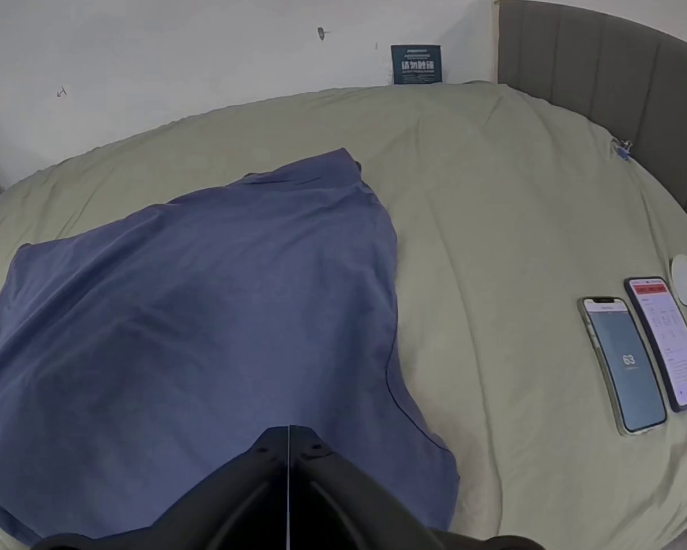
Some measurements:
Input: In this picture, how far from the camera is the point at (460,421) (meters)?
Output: 0.216 m
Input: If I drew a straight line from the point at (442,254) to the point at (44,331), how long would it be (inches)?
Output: 19.0 in
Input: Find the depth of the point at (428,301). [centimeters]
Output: 29.6 cm
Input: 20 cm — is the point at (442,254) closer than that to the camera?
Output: nope
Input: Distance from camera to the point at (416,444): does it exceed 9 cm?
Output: yep
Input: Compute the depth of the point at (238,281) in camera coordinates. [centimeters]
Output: 31.7 cm
